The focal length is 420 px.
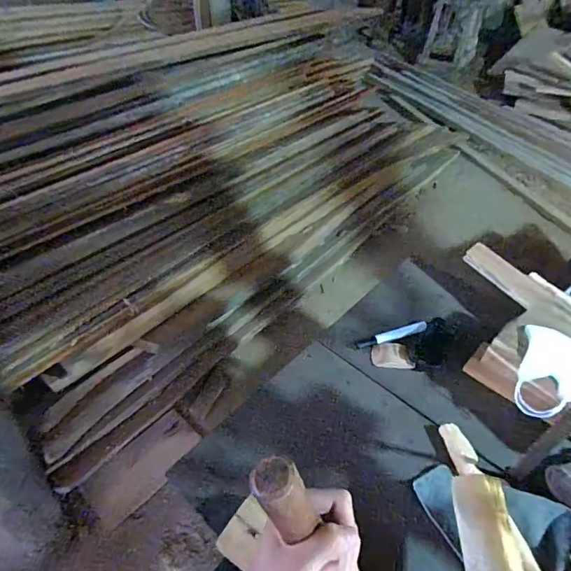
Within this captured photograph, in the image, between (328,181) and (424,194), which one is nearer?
(328,181)

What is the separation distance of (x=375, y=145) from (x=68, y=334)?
57.08 inches

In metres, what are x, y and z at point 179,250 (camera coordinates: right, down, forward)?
(-0.346, -0.113, 1.380)

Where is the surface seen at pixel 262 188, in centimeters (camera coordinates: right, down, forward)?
(-8.4, -34.8, 151.9)

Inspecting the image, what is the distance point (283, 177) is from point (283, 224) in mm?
177

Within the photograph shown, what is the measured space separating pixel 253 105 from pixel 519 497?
4.574ft

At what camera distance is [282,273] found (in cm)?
157.5

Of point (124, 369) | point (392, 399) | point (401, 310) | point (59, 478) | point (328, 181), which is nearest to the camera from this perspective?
point (392, 399)

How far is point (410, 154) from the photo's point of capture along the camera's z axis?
2.062m

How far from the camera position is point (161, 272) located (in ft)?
4.412

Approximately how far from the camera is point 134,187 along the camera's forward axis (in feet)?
4.387

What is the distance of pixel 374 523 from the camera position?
53.0 cm

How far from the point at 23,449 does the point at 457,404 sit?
3.468 ft

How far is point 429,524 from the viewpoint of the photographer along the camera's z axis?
0.525 meters

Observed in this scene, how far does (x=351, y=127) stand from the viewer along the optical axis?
177.6cm

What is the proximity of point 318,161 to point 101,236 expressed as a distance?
87.9 cm

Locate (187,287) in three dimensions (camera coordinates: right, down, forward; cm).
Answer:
(-32.1, 0.8, 137.8)

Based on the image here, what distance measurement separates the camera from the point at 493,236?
1829mm

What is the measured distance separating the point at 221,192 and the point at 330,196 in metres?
0.522

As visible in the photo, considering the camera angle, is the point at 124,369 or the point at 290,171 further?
the point at 290,171

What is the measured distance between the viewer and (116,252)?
50.61 inches

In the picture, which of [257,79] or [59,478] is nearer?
[59,478]

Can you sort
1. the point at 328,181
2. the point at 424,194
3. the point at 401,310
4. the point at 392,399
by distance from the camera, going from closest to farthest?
1. the point at 392,399
2. the point at 401,310
3. the point at 328,181
4. the point at 424,194
